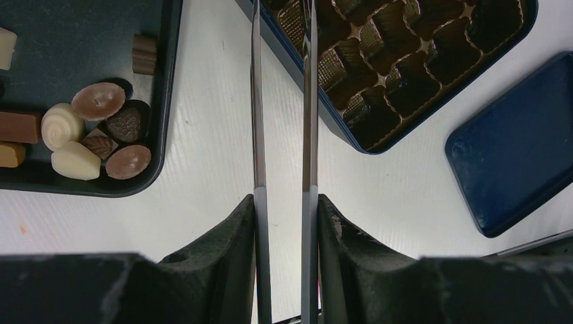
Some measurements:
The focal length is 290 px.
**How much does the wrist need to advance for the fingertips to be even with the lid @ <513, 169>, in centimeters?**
14.6 centimeters.

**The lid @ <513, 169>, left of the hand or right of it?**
That's right.

